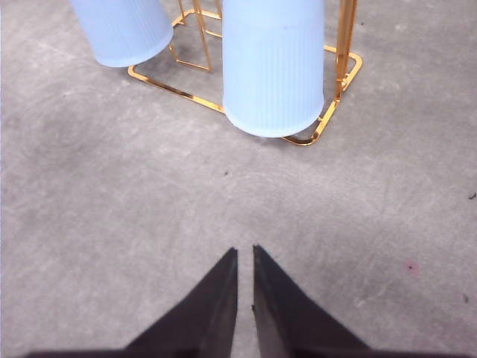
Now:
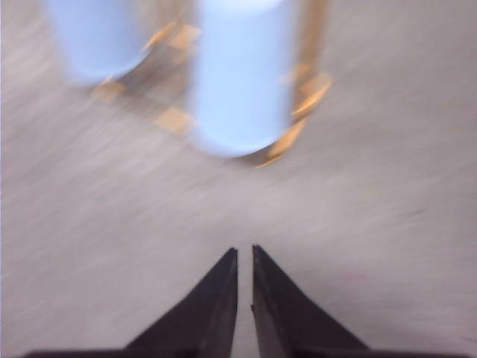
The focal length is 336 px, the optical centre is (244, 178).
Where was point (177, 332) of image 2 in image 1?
on the gripper
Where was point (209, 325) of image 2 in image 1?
on the gripper
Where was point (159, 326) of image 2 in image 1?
on the gripper
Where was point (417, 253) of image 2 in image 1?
out of view
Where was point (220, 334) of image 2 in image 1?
on the gripper
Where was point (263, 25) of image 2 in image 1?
out of view
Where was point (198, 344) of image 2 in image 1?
on the gripper
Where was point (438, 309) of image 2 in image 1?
out of view
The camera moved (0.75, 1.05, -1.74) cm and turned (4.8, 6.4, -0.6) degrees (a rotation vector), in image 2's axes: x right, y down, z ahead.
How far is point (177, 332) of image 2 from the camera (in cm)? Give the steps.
Same point in image 1: it moves with the camera, so can't triangulate
Depth by eye ≈ 7.2 cm
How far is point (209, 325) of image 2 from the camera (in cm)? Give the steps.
Same point in image 1: it moves with the camera, so can't triangulate
Depth by eye ≈ 7.5 cm
